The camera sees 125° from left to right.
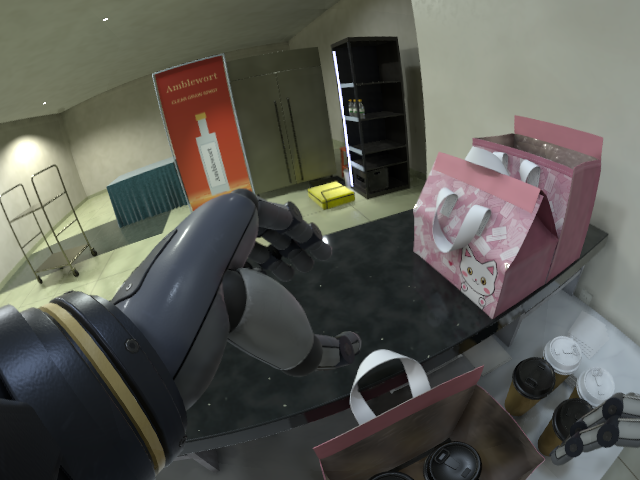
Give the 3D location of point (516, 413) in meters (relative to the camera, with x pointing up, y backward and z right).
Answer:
(-0.354, -0.433, 0.401)

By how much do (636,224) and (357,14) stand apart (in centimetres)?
486.7

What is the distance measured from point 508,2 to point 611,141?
0.50 m

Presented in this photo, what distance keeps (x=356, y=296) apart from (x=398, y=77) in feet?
10.67

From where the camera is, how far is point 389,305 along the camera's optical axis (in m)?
0.49

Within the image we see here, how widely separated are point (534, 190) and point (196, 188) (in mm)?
3845

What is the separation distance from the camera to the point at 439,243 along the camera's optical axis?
47.9 cm

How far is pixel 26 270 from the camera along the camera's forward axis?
350.5 centimetres

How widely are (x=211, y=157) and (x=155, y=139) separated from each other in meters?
5.66

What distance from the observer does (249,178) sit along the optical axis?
3929mm

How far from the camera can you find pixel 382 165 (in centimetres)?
338.2

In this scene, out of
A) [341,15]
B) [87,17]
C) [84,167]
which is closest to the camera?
[87,17]

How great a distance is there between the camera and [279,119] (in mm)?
3596

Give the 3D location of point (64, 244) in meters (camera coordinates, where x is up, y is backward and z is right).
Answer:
(-0.087, -4.179, -4.932)

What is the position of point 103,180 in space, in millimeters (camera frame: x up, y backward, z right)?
(1863, -7357, -6779)

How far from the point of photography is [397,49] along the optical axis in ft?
9.05

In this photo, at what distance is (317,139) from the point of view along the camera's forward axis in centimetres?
388.0

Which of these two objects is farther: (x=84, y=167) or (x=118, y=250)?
(x=84, y=167)

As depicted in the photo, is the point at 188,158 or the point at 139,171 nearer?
the point at 188,158

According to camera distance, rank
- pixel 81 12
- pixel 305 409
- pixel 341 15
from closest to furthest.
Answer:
1. pixel 305 409
2. pixel 81 12
3. pixel 341 15

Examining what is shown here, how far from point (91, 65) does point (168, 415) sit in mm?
6296

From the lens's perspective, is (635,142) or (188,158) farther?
(188,158)

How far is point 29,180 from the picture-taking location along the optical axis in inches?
173.79
